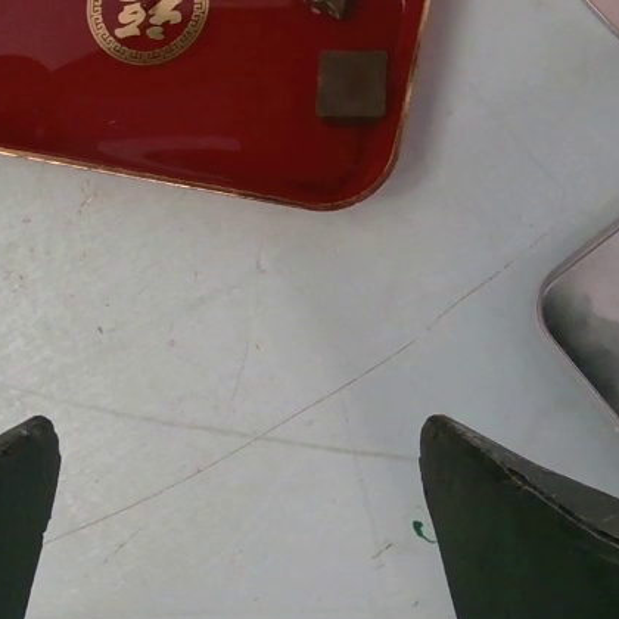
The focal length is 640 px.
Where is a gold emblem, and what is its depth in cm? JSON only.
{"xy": [143, 30], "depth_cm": 28.3}
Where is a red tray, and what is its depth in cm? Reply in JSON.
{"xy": [9, 77], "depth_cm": 28.9}
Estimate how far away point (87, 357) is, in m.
0.282
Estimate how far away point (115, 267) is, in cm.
28.3
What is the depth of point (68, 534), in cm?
28.0
